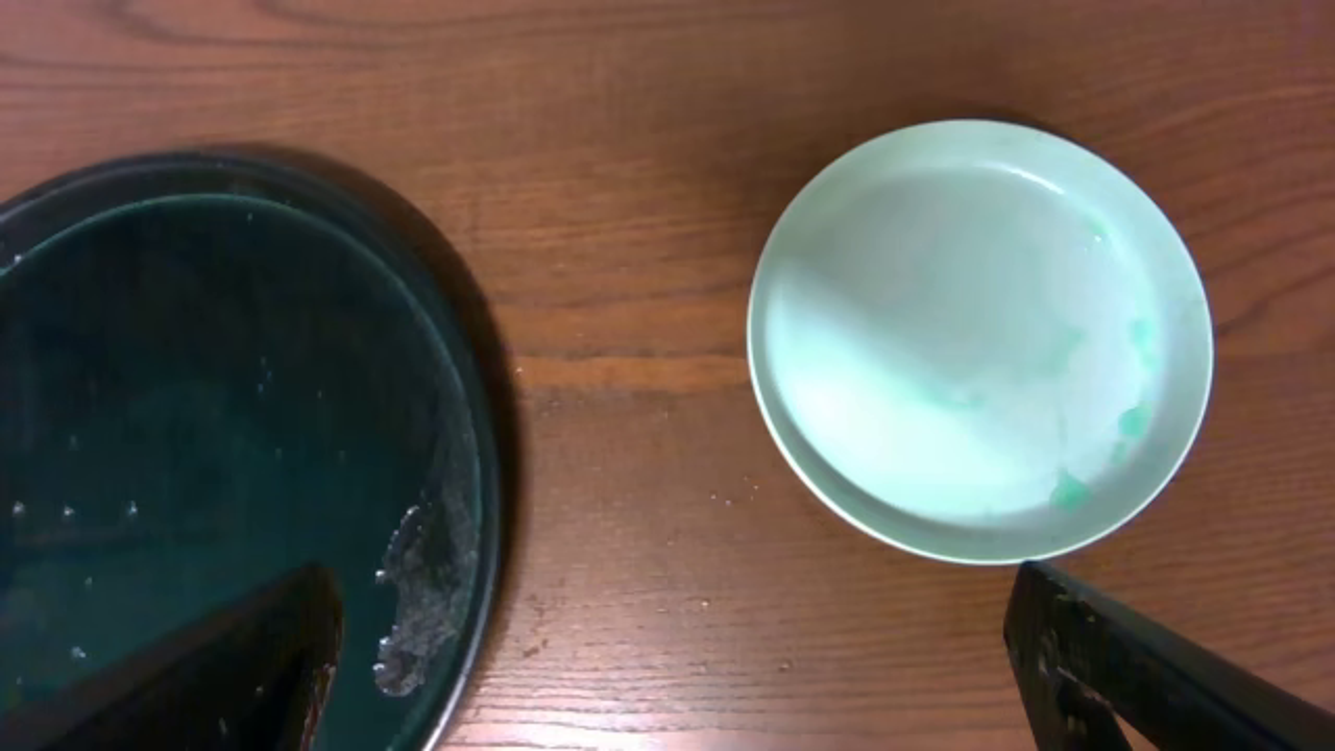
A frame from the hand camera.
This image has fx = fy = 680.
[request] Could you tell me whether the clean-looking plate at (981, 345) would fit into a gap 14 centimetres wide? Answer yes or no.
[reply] No.
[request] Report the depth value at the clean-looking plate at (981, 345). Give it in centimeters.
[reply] 29.9
